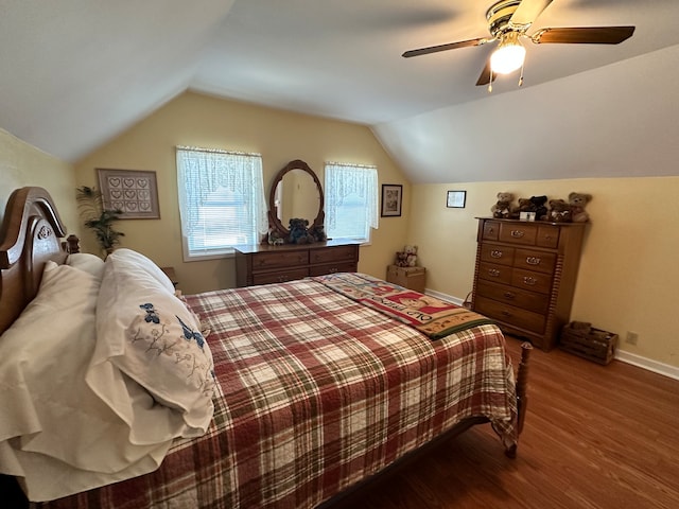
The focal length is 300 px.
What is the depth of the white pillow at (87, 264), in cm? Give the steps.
Edge pixels: (67, 255), (102, 271)
Actual span ~ 20.0 cm
Span in pixels = sqrt((102 - 67)**2 + (271 - 255)**2) = 38 px
Distance from the camera = focal length * actual span / span in pixels = 300 * 20.0 / 38 = 157.9 cm
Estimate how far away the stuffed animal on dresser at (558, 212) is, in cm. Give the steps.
Edge pixels: (548, 210), (571, 210)
Actual span ~ 23.7 cm
Span in pixels = 571 - 548 = 23 px
Distance from the camera = focal length * actual span / span in pixels = 300 * 23.7 / 23 = 309.1 cm
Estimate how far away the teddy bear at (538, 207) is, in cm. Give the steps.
Edge pixels: (538, 195), (538, 220)
Actual span ~ 26.4 cm
Span in pixels = 220 - 195 = 25 px
Distance from the camera = focal length * actual span / span in pixels = 300 * 26.4 / 25 = 316.8 cm
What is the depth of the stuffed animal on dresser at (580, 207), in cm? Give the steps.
Edge pixels: (580, 192), (580, 222)
Actual span ~ 29.7 cm
Span in pixels = 222 - 192 = 30 px
Distance from the camera = focal length * actual span / span in pixels = 300 * 29.7 / 30 = 297.0 cm
